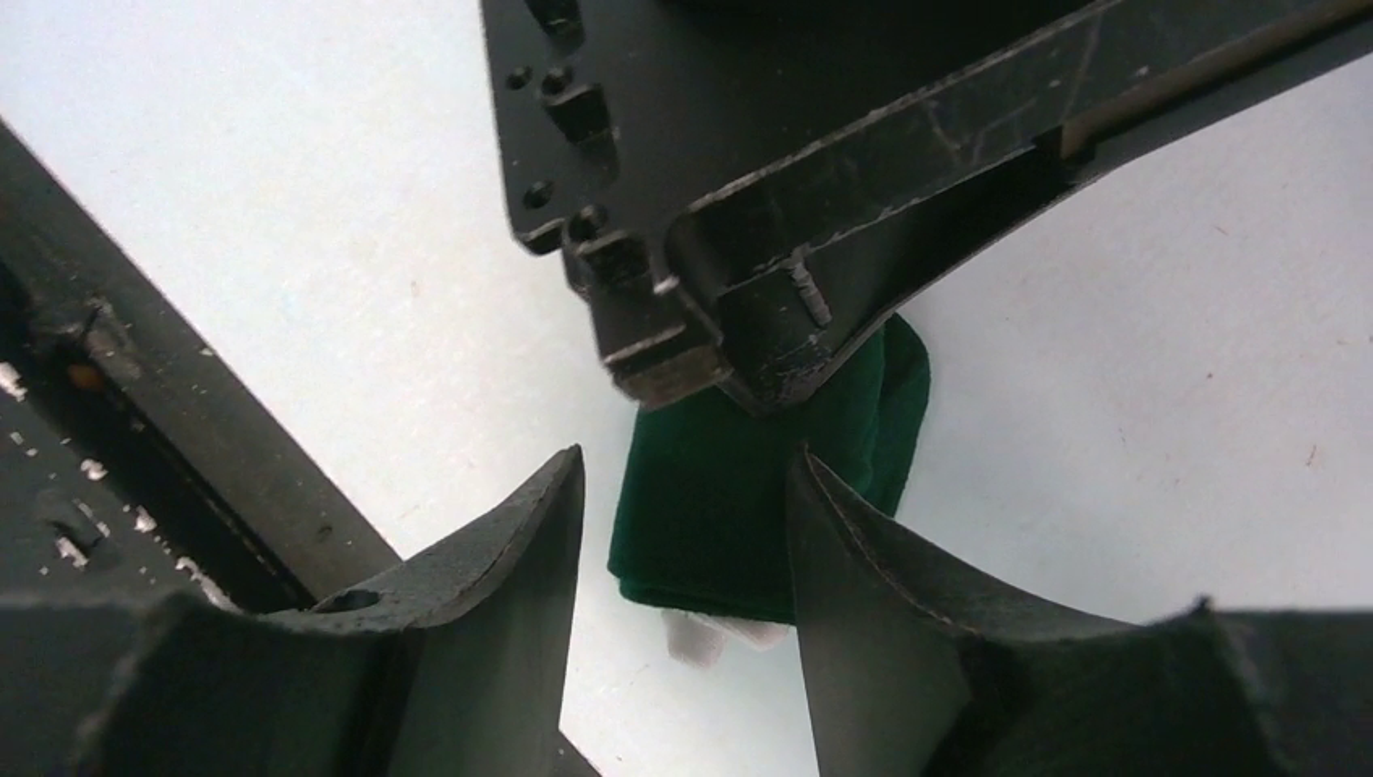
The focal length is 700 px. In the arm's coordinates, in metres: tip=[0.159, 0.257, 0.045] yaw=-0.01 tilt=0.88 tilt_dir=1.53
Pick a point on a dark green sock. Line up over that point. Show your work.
Dark green sock: at (698, 541)
Where the gripper would land: (684, 464)
Offset right in the picture ~ 0.003 m
Offset up in the picture ~ -0.017 m
Picture right, in the arm's axes = (cos(yaw), sin(yaw)) = (cos(-0.01), sin(-0.01)) = (1.000, -0.010)
Picture up, in the arm's axes = (-sin(yaw), cos(yaw)) = (0.010, 1.000)
Move = offset right * picture right + offset up * picture up = 0.003 * (1.000, -0.010) + (-0.017) * (0.010, 1.000) = (0.003, -0.017) m
Goal = tip + move = (0.159, 0.257) + (0.003, -0.017) = (0.162, 0.240) m
Distance to move = sqrt(0.003**2 + (-0.017)**2) = 0.017 m
Already lined up (within 0.02 m)? 0.017 < 0.02, so yes
